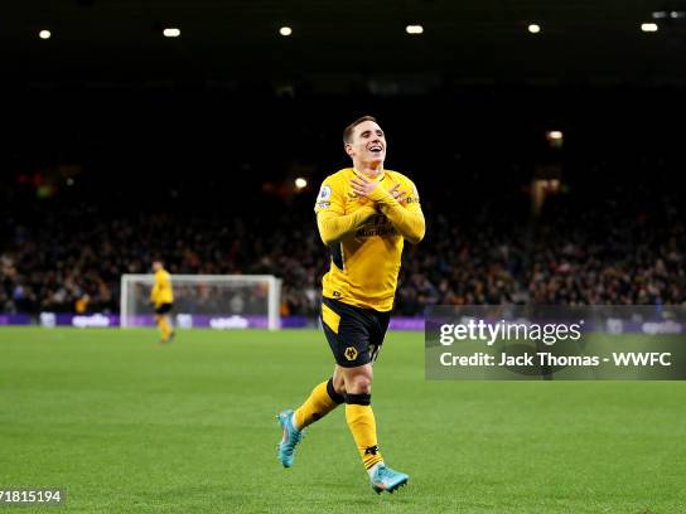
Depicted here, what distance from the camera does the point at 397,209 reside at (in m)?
7.48

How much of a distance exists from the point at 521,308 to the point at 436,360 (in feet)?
29.4

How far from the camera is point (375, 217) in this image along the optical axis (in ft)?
25.2

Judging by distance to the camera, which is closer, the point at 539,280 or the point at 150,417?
the point at 150,417

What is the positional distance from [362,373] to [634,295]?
105 ft

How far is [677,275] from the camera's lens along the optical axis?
4008 centimetres

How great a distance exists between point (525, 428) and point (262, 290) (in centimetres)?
2687

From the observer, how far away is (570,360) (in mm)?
19962

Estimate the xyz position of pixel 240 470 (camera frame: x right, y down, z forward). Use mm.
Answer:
(-758, 1577, 8985)

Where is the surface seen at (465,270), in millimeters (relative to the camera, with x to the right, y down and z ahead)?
(4297, 463, 42489)

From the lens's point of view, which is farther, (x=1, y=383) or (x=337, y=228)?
(x=1, y=383)

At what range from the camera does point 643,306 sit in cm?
3401

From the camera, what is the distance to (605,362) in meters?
20.7

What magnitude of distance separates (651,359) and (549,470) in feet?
42.9

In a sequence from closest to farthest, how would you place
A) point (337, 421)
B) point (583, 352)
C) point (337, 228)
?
point (337, 228)
point (337, 421)
point (583, 352)

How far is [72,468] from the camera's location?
904 centimetres

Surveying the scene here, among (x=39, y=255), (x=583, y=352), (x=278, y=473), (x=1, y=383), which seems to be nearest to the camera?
(x=278, y=473)

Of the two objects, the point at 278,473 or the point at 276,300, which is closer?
the point at 278,473

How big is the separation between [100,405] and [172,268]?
30.7m

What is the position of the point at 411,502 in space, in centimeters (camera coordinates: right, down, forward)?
(43, 153, 759)

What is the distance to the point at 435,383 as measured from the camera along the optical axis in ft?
58.4

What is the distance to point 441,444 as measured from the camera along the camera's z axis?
1076cm

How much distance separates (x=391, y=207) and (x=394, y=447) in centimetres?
360
